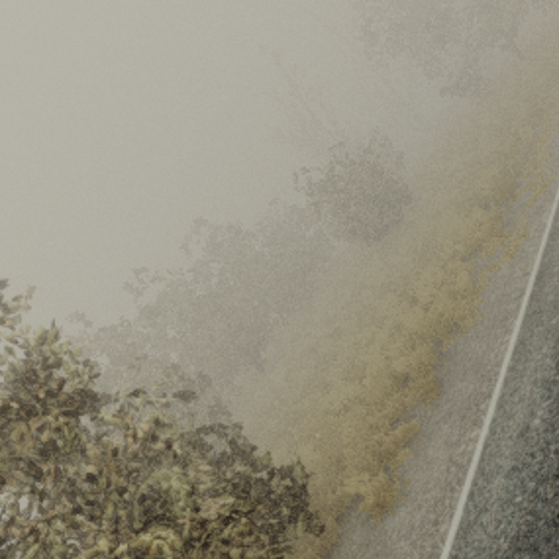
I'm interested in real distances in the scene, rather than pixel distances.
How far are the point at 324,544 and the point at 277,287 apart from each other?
22.8 metres

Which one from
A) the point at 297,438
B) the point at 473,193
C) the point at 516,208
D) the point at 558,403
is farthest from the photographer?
the point at 473,193

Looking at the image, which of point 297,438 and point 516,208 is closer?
point 516,208

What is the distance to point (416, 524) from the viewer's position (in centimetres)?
774

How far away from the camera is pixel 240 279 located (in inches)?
1236

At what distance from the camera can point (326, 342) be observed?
21461 mm

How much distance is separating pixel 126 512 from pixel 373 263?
17647 millimetres

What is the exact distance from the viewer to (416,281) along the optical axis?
15.5 metres

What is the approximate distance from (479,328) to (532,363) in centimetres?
312

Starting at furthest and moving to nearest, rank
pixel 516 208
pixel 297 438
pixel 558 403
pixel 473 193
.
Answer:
pixel 473 193 → pixel 297 438 → pixel 516 208 → pixel 558 403

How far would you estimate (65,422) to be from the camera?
5.67 m

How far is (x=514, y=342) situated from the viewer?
28.4 feet

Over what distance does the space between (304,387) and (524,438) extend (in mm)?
11847

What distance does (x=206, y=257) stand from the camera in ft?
105

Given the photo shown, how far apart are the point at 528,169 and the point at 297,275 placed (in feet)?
58.9

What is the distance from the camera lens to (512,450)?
6.61 metres

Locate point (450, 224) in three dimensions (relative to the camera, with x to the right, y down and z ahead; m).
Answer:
(5.04, -1.60, 17.66)

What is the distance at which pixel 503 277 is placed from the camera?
1163 cm

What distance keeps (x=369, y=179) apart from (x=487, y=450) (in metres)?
21.7

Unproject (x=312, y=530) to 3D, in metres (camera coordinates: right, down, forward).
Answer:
(0.56, 3.70, 9.27)

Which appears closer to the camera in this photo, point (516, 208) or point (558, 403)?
point (558, 403)
